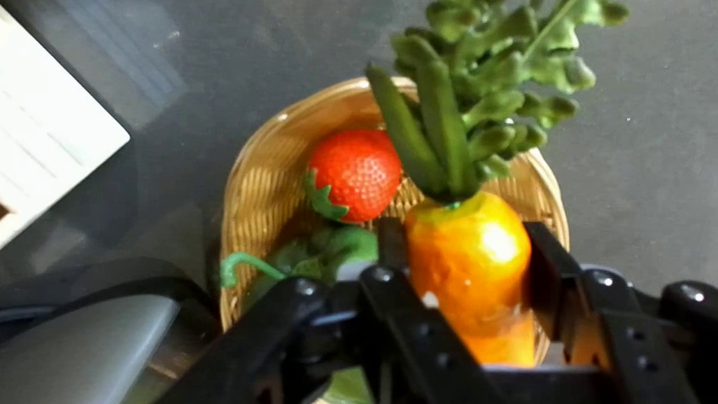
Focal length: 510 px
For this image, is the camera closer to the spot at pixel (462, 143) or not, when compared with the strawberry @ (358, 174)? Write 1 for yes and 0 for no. 1
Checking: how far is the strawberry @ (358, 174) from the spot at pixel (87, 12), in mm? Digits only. 153
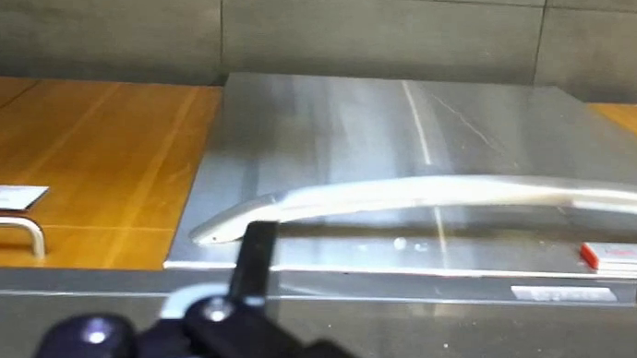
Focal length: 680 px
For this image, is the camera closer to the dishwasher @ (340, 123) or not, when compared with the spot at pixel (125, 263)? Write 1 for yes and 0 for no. 0
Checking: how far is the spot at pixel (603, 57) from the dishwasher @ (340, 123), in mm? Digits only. 706
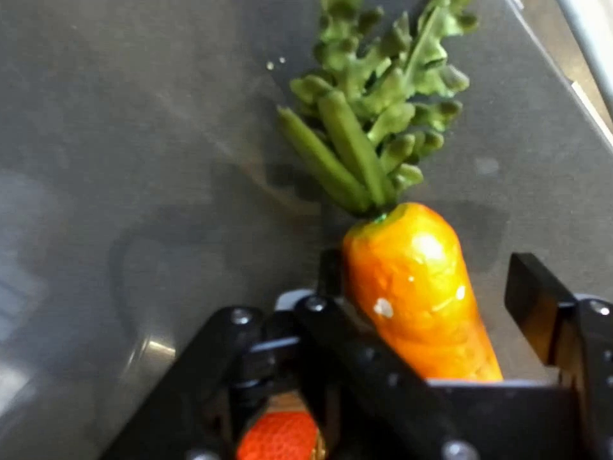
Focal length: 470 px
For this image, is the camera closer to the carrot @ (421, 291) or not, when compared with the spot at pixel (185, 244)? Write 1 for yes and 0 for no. 1
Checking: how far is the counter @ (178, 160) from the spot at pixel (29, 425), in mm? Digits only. 167
